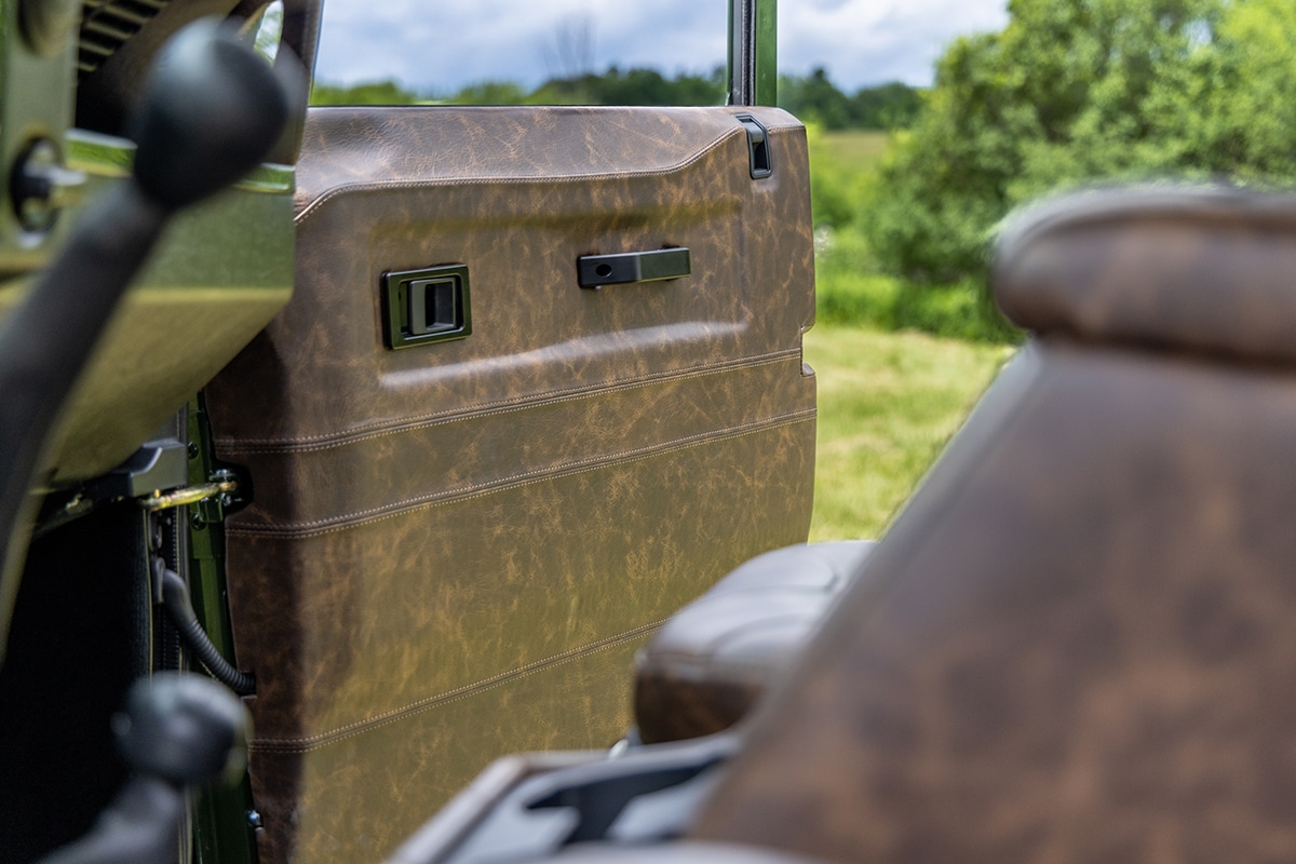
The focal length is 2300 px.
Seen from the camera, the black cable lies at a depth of 8 ft.
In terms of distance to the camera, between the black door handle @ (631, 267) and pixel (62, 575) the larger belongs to the black door handle @ (631, 267).
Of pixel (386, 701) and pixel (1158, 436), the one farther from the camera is pixel (386, 701).
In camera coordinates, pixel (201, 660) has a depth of 8 ft.
